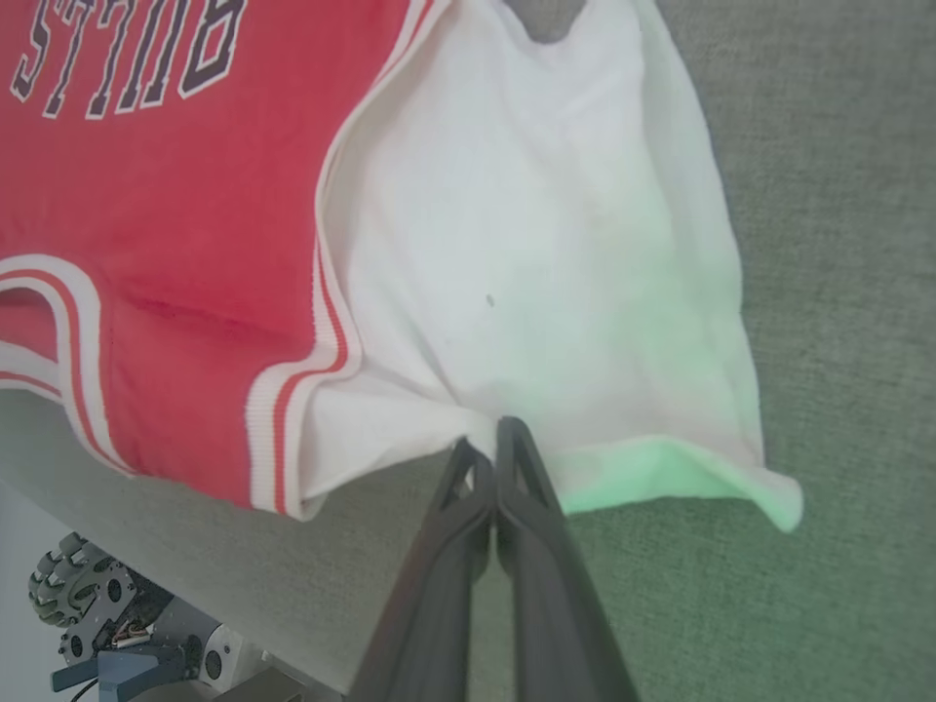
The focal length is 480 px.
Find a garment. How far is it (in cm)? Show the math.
Position in the image: (533, 240)
Edges: (326, 236), (739, 266)
Size in pixels = √((739 - 326)² + (266 - 236)²) = 414 px
Actual size ≈ 11.6 cm
Distance = focal length × actual size / size in pixels = 480 × 11.6 / 414 = 13.4 cm
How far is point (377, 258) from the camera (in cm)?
14.6
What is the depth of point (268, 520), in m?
0.181
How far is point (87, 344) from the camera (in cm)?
16.5
